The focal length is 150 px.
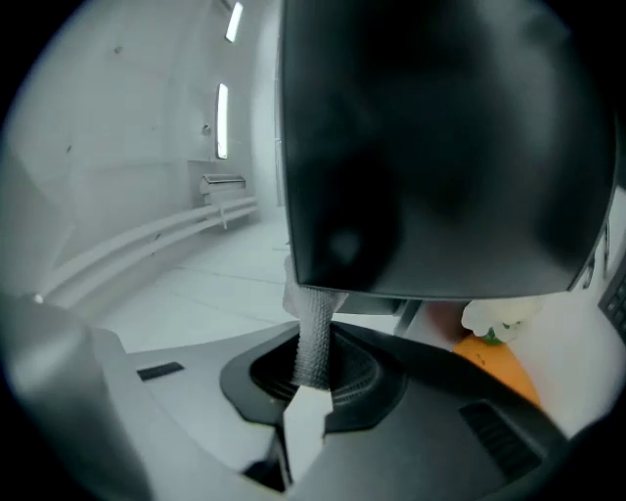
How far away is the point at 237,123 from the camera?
84.21 inches

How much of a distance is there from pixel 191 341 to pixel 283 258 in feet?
3.119

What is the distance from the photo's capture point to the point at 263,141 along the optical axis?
2.238 metres

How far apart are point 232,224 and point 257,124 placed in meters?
1.959

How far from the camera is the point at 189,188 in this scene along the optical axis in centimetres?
190.5

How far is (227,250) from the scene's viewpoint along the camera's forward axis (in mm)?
1576

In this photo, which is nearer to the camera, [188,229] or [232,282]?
[232,282]

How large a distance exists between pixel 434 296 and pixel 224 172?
3.594 meters

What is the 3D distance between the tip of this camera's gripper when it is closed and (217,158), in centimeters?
244.8

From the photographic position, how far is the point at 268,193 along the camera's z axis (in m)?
2.623

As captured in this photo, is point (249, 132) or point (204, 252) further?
point (249, 132)

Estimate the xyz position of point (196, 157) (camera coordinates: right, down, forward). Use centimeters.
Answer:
(-208.9, -161.8, 190.1)

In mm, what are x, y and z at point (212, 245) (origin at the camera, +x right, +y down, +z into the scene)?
(-1389, -66, 1753)

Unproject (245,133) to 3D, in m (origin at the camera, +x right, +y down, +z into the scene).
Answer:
(-1.322, -2.193, 2.209)

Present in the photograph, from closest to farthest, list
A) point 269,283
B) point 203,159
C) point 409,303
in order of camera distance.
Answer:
point 409,303 < point 269,283 < point 203,159

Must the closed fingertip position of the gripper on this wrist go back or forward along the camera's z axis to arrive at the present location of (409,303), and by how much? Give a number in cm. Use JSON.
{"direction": "forward", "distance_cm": 18.5}

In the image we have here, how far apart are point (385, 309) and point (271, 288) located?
772mm

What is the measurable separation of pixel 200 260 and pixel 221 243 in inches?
20.40

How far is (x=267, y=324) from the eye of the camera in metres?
0.699

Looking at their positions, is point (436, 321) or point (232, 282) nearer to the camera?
point (436, 321)

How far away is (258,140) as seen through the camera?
224.1 centimetres

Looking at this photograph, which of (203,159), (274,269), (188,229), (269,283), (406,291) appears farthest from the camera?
(203,159)

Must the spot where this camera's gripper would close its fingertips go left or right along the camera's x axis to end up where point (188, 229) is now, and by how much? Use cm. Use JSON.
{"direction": "left", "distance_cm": 146.5}

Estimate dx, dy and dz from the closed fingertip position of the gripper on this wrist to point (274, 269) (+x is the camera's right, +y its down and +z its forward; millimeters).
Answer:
(-338, 109, 1082)

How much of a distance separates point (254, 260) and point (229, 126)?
2.912 metres

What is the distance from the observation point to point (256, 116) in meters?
2.050

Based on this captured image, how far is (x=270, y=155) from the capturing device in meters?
2.327
